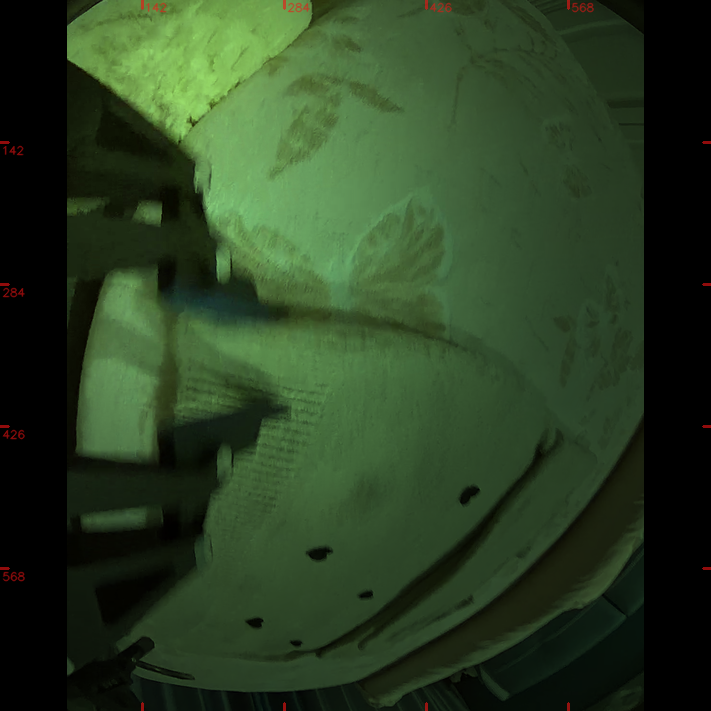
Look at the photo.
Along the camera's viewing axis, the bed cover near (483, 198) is 13.1cm out.
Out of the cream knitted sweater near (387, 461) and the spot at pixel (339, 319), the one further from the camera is the cream knitted sweater near (387, 461).
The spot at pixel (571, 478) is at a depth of 29.2cm.
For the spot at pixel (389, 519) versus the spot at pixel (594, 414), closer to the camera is the spot at pixel (389, 519).
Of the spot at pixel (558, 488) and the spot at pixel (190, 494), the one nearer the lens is the spot at pixel (190, 494).
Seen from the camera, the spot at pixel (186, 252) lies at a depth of 6.2cm.
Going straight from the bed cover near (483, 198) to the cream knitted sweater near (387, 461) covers 15.6cm.
